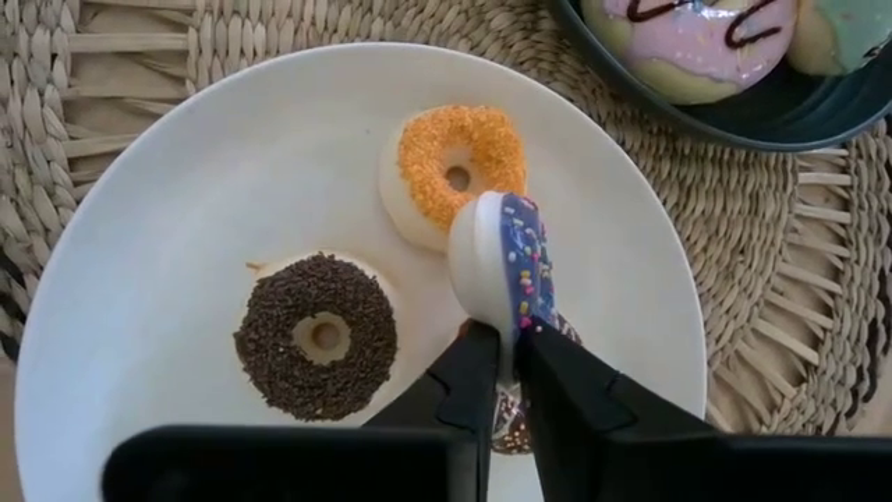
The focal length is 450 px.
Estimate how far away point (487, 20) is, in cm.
17.4
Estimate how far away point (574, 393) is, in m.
0.066
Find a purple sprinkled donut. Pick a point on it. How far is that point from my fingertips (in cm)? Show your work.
Where the fingertips would meet: at (492, 335), depth ≈ 11.0 cm
Purple sprinkled donut: at (505, 265), depth ≈ 9.6 cm
Forward = object depth − fingertip depth = 9.6 − 11.0 = -1.4 cm
Right of the fingertips ≈ 0.2 cm
Down from the fingertips ≈ -1.7 cm
Distance = √(forward² + right² + down²) = √((-1.4)² + 0.2² + (-1.7)²) = 2.2 cm
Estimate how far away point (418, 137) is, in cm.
13.4
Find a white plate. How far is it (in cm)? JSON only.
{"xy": [166, 209], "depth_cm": 12.4}
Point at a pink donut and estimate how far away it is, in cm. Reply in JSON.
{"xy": [691, 39], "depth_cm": 15.1}
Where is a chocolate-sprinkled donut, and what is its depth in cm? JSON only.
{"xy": [314, 335], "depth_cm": 12.3}
